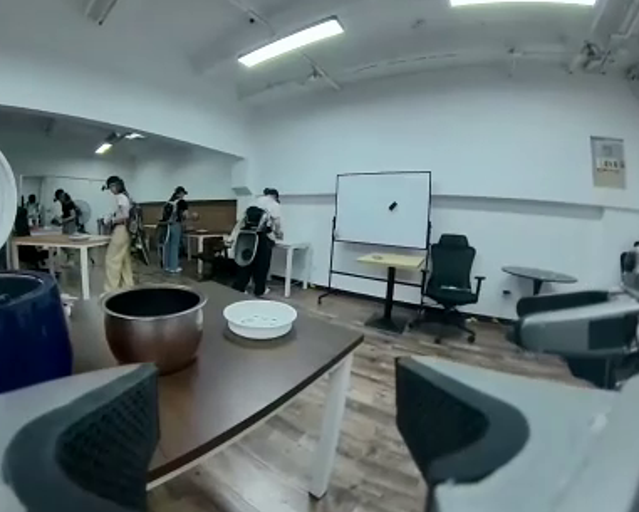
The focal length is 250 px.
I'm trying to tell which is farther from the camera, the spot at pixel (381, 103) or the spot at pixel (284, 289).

the spot at pixel (284, 289)

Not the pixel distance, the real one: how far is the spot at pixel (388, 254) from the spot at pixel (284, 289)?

approx. 1.60m

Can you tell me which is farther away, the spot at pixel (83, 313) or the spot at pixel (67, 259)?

the spot at pixel (67, 259)

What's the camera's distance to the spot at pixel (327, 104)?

approx. 3.29m

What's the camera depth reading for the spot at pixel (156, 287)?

approx. 0.55m

